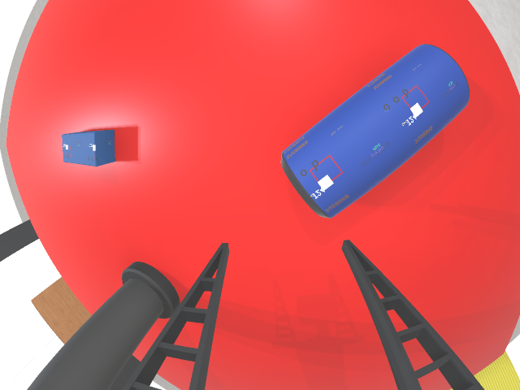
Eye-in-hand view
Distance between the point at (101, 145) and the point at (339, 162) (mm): 219
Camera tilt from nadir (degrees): 21
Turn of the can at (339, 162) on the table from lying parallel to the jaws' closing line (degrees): 40
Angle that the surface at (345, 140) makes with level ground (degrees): 25
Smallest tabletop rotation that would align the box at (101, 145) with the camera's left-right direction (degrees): 5
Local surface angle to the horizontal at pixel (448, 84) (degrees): 1
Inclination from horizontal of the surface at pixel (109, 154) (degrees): 90
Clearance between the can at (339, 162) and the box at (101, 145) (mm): 184
